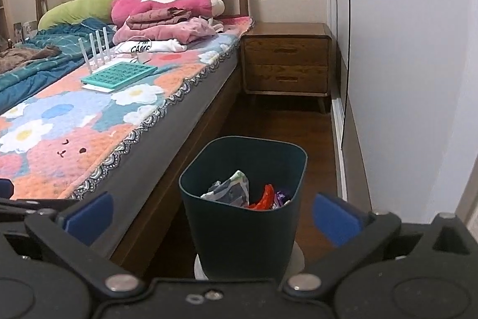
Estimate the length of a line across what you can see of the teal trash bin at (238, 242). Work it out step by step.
True size ≈ 20.2 cm
Edge pixels: (184, 202), (298, 217)
Size in the image = √((298 - 184)² + (217 - 202)²) = 115 px
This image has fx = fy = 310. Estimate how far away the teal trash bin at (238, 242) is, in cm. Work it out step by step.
Distance = focal length · true size / size in the image = 310 · 20.2 / 115 = 54.5 cm
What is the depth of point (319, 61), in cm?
153.5
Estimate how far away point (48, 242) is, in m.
0.07
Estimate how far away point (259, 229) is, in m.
0.49
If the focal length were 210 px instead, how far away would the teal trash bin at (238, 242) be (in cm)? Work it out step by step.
Distance = focal length · true size / size in the image = 210 · 20.2 / 115 = 36.9 cm
